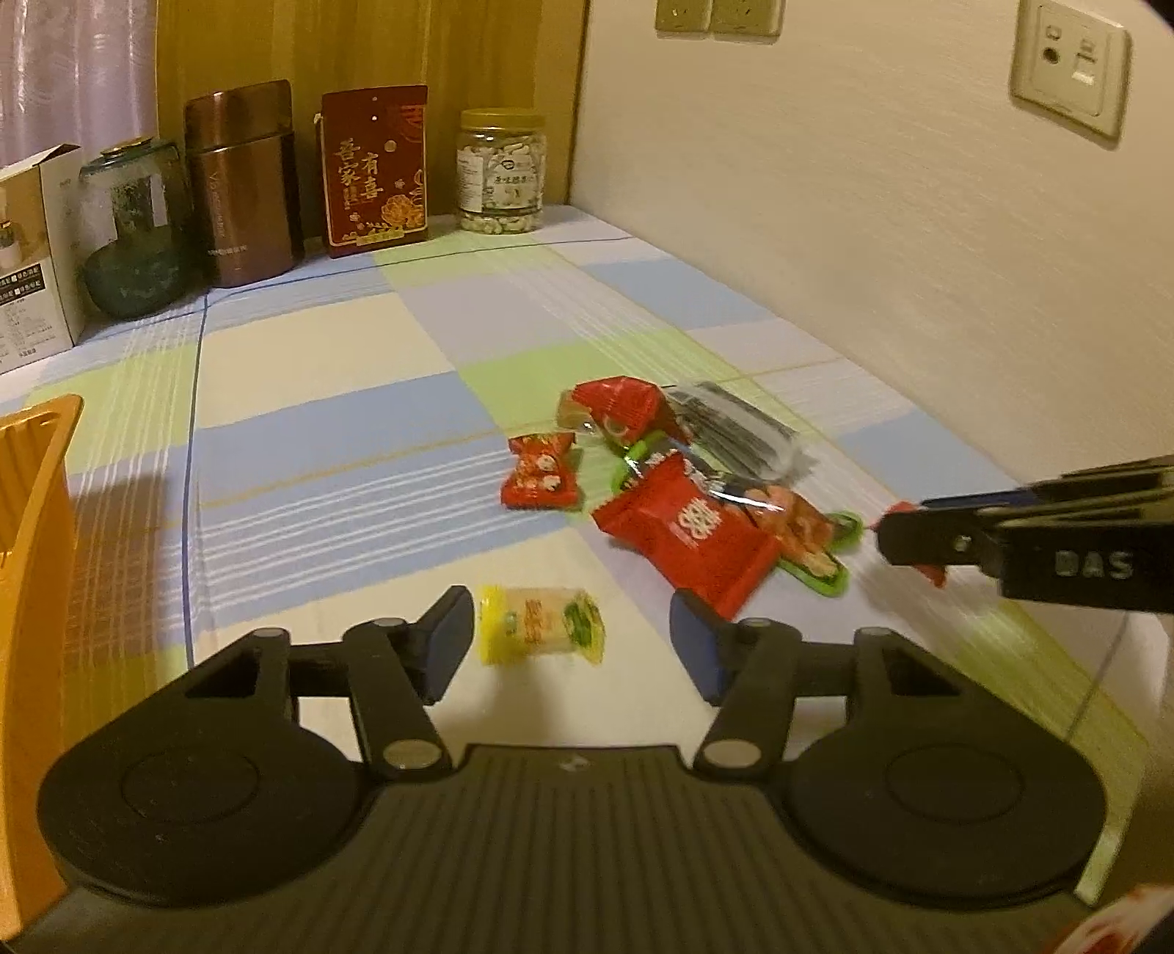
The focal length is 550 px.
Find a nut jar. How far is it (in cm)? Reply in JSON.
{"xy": [499, 144], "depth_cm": 50.1}
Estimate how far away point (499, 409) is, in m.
0.30
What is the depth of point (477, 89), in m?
0.53
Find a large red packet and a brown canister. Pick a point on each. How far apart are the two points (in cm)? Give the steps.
Large red packet: pixel (711, 551), depth ~ 20.4 cm
Brown canister: pixel (238, 133), depth ~ 35.5 cm
Offset in the image plane ~ 48.1 cm
Depth offset = 35.5 - 20.4 = 15.1 cm
Total distance = sqrt(offset in the image plane**2 + depth offset**2) = sqrt(48.1**2 + 15.1**2) = 50.4 cm
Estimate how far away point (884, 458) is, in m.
0.30
